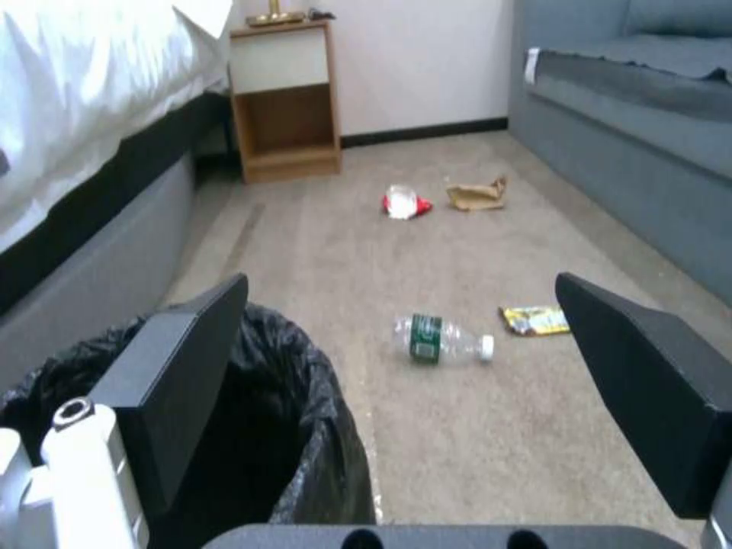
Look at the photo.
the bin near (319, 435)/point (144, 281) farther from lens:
Point (144, 281).
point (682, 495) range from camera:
82 mm.
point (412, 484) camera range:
510 mm.
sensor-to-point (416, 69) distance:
1725 mm.
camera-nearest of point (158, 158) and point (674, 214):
Point (674, 214).
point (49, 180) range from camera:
576 mm.
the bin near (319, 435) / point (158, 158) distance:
988 mm.
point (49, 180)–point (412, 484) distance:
643 mm.
